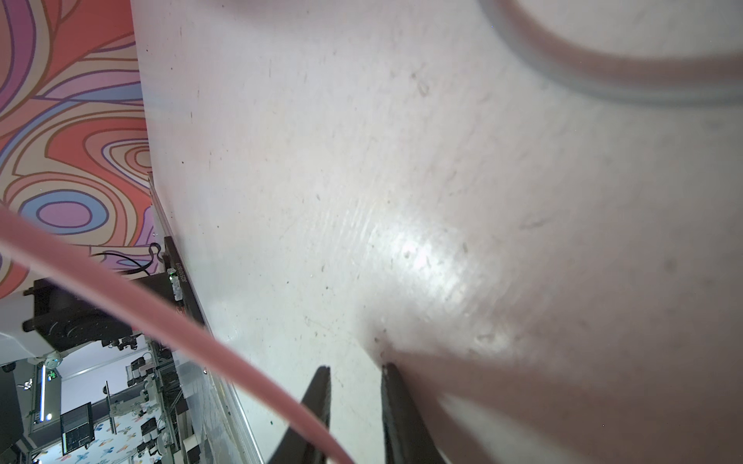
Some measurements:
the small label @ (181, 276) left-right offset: left 0.265 meters
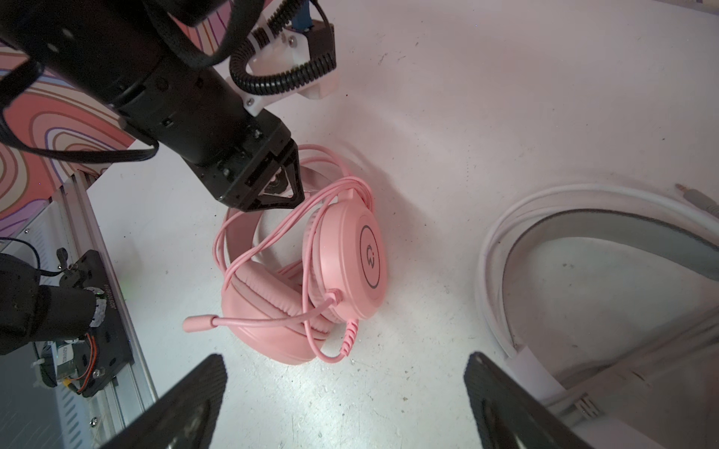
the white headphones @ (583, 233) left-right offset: right 0.213 meters
